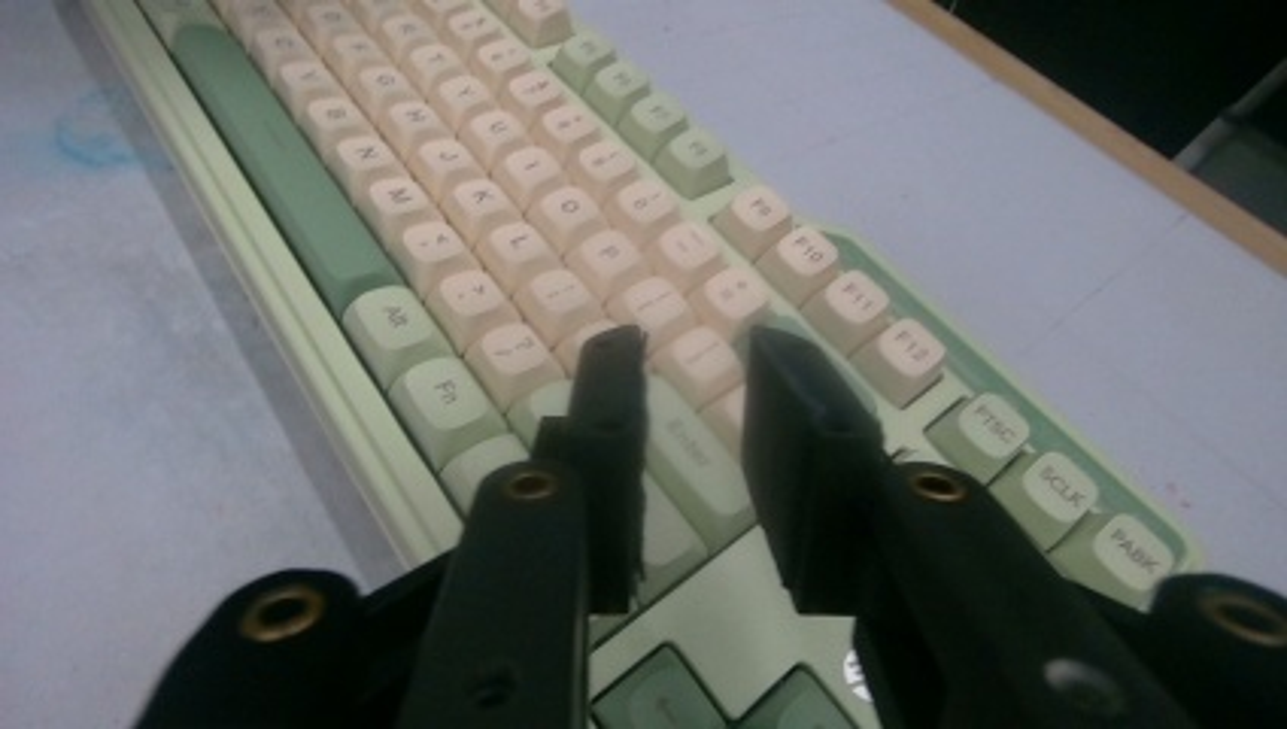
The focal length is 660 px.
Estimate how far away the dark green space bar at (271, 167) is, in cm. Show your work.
True span ~ 1.8 cm
Edges: (249, 181), (308, 144)
Apparent span = sqrt((308 - 249)**2 + (181 - 144)**2) = 70 px
Distance from the camera = focal length * true span / apparent span = 660 * 1.8 / 70 = 17.0 cm
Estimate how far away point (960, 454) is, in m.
0.157
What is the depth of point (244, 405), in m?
0.159
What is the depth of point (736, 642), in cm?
12.8
